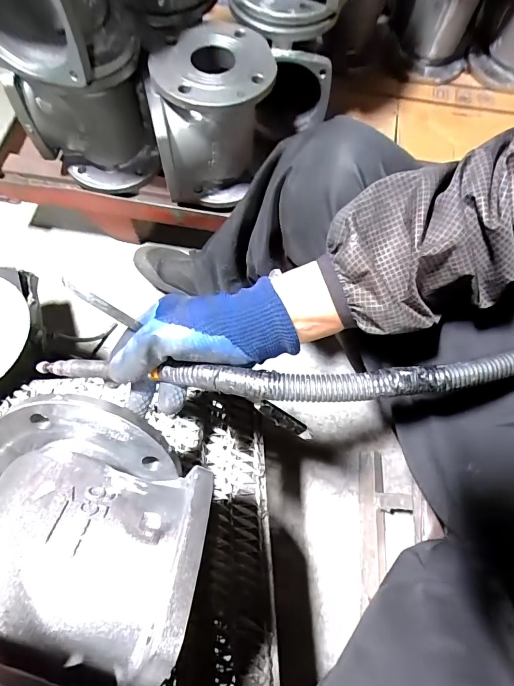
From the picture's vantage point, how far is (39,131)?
0.609 metres

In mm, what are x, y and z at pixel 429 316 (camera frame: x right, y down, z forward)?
(125, -19, 281)

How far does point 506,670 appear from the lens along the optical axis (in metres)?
0.263

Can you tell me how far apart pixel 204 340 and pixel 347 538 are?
497 millimetres

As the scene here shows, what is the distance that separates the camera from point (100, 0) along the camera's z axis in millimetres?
516

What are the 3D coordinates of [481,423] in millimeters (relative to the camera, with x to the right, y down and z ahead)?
(191, 68, 329)

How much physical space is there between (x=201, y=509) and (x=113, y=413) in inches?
4.29

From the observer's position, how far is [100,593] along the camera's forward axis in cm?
25.2

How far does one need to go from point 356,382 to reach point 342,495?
432 mm

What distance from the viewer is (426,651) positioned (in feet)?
0.904

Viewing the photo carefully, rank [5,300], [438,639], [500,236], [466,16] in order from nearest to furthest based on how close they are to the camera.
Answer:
1. [500,236]
2. [438,639]
3. [5,300]
4. [466,16]

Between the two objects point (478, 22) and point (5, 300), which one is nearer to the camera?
point (5, 300)

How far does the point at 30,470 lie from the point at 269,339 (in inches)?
8.37

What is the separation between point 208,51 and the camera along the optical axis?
1.840 ft

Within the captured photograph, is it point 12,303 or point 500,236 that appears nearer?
point 500,236

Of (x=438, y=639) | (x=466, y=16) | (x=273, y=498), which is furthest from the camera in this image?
(x=466, y=16)

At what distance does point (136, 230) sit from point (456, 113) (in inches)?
27.76

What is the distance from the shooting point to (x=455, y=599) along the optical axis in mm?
309

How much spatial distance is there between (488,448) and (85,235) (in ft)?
2.611

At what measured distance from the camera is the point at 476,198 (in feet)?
0.822

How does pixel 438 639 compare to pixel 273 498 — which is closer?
pixel 438 639

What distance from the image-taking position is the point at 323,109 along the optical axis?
72.5cm

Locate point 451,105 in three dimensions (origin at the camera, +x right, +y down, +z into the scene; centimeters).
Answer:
(41.0, -50.0, 81.4)
